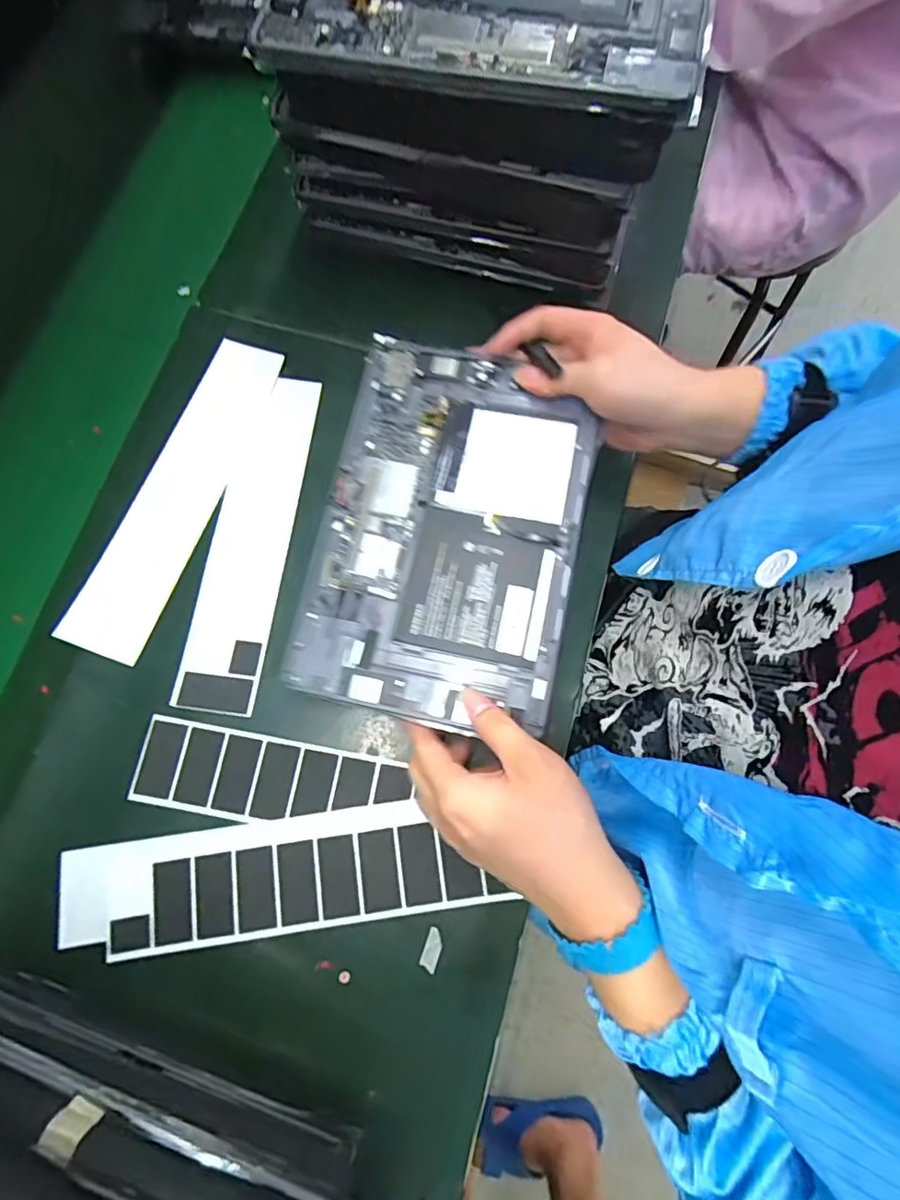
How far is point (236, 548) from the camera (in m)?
0.410
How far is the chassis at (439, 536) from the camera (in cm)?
36.4
